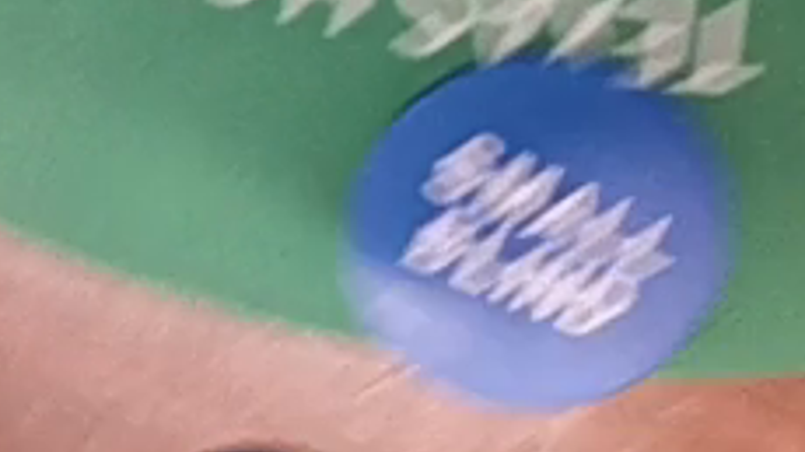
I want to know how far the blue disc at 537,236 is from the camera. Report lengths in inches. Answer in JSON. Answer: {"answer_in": 5.8}
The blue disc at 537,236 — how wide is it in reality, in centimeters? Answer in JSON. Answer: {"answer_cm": 4.8}
